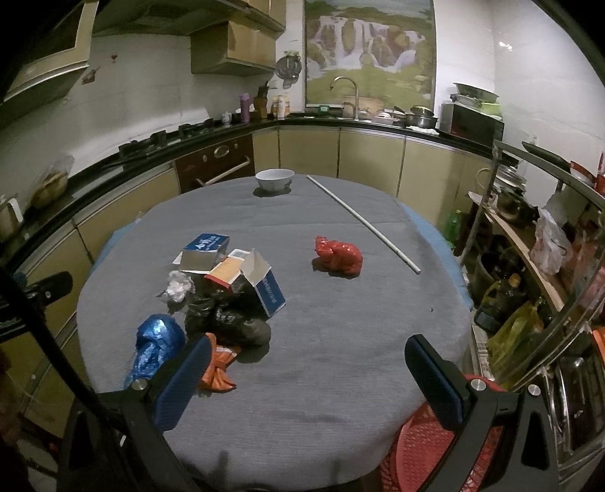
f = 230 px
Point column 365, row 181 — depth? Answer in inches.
Its depth is about 57 inches.
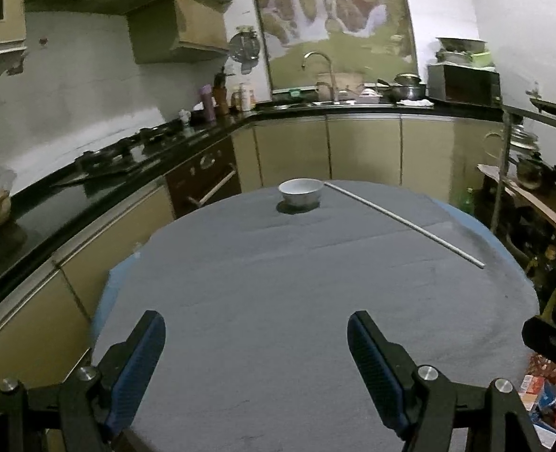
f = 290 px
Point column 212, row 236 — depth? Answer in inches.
Its depth is about 27 inches.
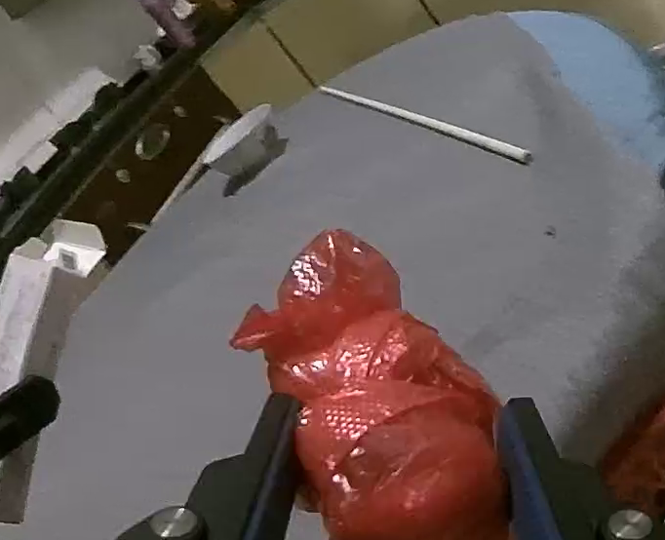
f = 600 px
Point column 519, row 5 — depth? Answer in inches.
Its depth is about 55 inches.
